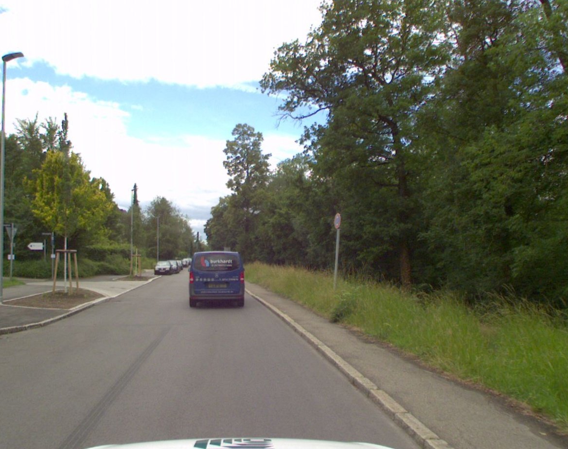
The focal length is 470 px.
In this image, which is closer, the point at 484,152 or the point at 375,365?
the point at 375,365

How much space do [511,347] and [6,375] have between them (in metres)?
7.69

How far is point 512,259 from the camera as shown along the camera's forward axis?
1761 centimetres

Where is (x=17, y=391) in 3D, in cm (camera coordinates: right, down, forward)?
(-361, 222, 585)

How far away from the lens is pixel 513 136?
1578 cm

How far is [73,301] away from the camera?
17.0 m

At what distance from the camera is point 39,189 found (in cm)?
3262

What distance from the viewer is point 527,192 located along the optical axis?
17430 millimetres

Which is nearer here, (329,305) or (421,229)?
(329,305)

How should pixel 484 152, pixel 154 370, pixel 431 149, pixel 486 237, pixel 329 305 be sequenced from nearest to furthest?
1. pixel 154 370
2. pixel 329 305
3. pixel 484 152
4. pixel 486 237
5. pixel 431 149

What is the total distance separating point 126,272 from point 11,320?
29762 mm

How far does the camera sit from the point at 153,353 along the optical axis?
8384mm

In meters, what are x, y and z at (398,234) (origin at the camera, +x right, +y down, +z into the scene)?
(6.00, 0.65, 26.66)

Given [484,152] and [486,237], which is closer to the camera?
[484,152]

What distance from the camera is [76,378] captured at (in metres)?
6.23

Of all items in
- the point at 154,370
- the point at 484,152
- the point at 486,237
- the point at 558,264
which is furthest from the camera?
the point at 558,264

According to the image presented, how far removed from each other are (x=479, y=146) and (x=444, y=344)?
13163mm

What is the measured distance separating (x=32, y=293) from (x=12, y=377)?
51.7 feet

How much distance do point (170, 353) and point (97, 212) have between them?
28.1 m

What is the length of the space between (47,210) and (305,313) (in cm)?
2417

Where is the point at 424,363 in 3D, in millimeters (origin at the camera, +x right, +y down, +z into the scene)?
(2067, 2089, 7331)

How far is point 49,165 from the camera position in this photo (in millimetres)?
33093

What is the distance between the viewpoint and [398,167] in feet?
94.9
